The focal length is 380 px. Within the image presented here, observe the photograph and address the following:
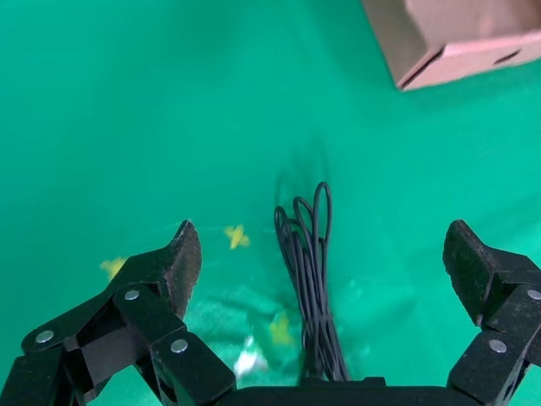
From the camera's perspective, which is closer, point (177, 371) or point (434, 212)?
point (177, 371)

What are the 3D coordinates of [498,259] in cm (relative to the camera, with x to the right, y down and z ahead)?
(7.2, 1.8, 11.4)

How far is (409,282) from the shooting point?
237 millimetres

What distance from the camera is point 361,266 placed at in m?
0.233

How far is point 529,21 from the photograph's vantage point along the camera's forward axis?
0.323m

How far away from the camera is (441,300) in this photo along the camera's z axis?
0.239 meters

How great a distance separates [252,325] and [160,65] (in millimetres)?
166

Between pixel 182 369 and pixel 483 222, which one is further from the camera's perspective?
pixel 483 222

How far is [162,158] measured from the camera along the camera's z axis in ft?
0.738

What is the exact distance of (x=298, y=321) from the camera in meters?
0.217

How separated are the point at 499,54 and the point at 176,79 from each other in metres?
0.234

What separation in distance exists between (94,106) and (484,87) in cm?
28.8

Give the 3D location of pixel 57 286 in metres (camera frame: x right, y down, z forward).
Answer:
(-0.107, 0.042, 0.197)

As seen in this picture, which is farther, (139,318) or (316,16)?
(316,16)

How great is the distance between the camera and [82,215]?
0.208m

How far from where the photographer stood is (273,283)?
0.219m

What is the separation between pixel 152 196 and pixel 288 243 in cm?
8.2

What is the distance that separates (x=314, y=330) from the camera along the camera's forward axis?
0.689 feet

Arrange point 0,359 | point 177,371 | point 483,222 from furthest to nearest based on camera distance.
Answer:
point 483,222 → point 0,359 → point 177,371

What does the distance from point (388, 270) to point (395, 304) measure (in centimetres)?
2.1

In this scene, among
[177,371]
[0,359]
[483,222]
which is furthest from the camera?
[483,222]

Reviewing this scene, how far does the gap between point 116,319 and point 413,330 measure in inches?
7.49

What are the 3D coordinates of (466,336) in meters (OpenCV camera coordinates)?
(0.128, 0.087, 0.237)
